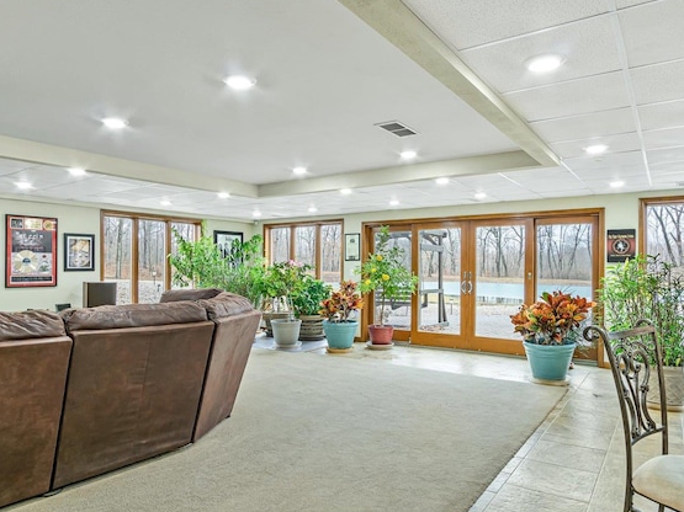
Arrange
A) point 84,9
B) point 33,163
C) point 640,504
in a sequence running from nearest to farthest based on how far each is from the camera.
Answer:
point 84,9 → point 640,504 → point 33,163

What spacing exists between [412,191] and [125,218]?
4.94m

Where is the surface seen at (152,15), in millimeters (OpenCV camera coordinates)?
(-824, -1045, 2095)

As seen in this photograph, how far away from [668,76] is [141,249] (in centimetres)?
773

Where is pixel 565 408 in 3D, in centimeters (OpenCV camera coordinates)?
(203, 139, 428)

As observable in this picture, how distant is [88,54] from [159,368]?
1785 millimetres

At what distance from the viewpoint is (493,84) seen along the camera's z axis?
258 centimetres

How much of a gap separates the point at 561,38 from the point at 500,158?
2535 mm

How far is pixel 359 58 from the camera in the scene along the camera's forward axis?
2.53 metres

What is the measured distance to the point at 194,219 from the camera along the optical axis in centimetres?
895

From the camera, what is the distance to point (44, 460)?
2.49m

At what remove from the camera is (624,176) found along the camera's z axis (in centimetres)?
494

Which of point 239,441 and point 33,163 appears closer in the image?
point 239,441

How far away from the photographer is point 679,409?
13.7 feet

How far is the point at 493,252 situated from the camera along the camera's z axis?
281 inches

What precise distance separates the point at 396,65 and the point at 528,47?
28.2 inches

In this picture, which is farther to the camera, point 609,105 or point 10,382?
point 609,105

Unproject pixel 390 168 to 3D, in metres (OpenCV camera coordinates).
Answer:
(0.53, -0.96, 5.24)

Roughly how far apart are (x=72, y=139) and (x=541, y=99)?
3722mm

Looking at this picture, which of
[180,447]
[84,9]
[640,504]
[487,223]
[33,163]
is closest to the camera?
[84,9]

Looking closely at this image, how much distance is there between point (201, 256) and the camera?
765cm

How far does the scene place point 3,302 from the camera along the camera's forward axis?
642cm
